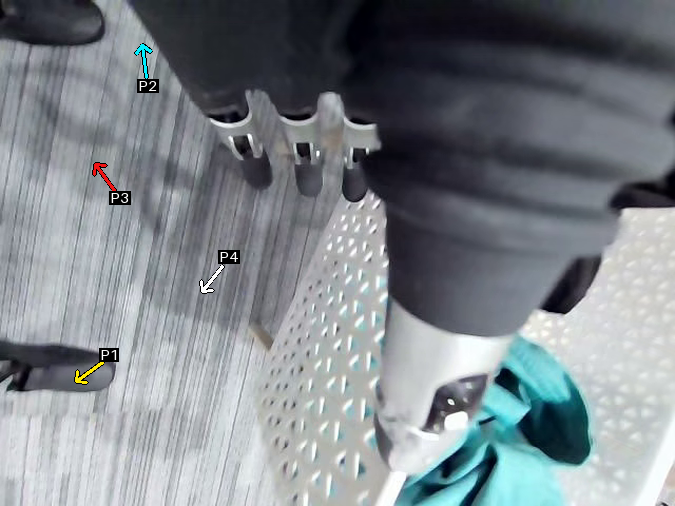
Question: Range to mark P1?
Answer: 50.6 centimetres

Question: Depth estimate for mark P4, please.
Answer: 59.3 centimetres

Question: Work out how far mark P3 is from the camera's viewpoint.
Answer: 48.4 centimetres

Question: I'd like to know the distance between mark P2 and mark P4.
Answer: 39.9 centimetres

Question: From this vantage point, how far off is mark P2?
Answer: 48.3 centimetres

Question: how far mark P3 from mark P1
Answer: 34.3 centimetres

